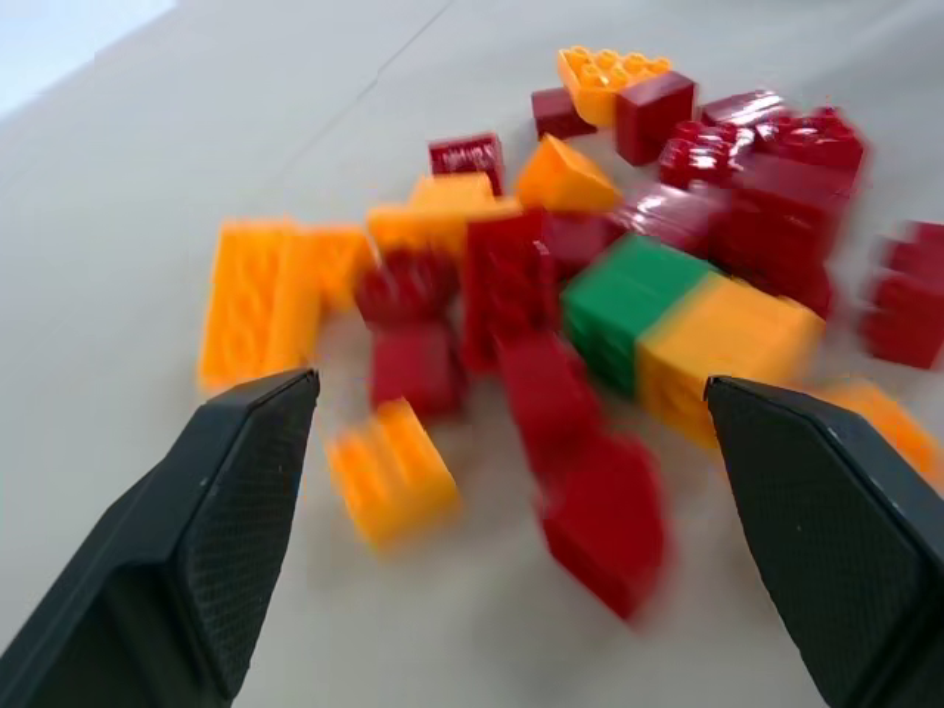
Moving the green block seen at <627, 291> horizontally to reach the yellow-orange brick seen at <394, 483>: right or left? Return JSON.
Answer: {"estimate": "left"}
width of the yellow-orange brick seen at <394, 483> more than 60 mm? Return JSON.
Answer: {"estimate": false}
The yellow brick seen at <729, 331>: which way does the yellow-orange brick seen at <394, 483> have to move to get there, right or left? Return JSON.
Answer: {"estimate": "right"}
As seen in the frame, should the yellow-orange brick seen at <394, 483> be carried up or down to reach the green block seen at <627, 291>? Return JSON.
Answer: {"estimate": "up"}
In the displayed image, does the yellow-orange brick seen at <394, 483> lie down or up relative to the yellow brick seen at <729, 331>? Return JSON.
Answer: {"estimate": "down"}
